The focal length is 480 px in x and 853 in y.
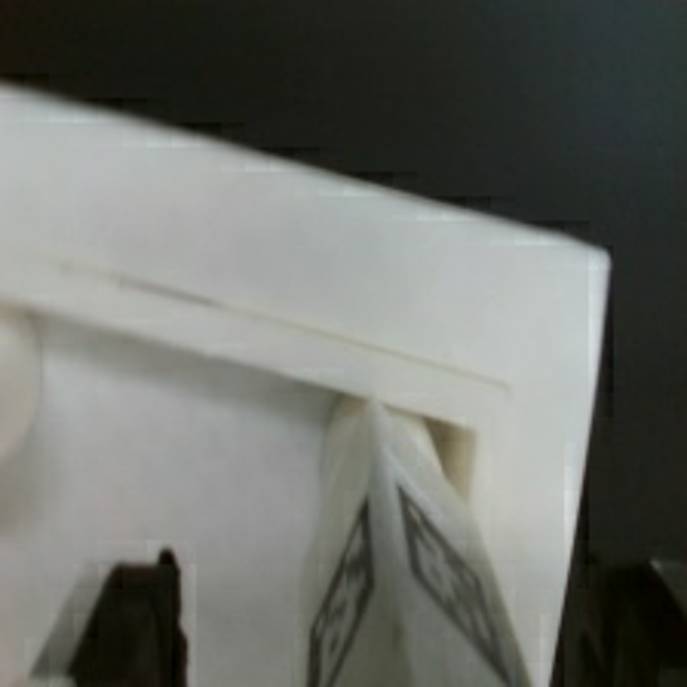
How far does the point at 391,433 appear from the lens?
10.6cm

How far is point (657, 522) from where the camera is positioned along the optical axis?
0.488 feet

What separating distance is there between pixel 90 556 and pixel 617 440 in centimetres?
15.7

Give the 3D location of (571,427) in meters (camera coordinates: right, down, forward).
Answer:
(0.053, 0.012, 0.114)

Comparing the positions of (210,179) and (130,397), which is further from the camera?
(130,397)

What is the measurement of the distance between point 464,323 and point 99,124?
84 mm

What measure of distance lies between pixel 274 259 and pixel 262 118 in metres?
0.035

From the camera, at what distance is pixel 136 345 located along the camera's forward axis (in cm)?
13.6

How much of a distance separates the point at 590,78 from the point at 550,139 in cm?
1.4

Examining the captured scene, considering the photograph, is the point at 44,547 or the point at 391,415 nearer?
the point at 391,415

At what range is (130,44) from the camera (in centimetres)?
13.0

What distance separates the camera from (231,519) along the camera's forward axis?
0.142m

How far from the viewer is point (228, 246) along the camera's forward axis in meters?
0.108

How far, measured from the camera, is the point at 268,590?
0.476 ft

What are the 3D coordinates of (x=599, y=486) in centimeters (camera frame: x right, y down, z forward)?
(7.6, 2.5, 14.7)

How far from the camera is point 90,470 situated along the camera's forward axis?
0.140 metres

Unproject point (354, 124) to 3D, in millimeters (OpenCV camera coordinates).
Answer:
(2, -33, 133)

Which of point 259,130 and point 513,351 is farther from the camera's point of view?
point 259,130

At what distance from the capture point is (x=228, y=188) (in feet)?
0.348

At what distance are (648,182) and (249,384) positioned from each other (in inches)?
4.59

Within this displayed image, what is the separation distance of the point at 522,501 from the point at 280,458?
0.066 m
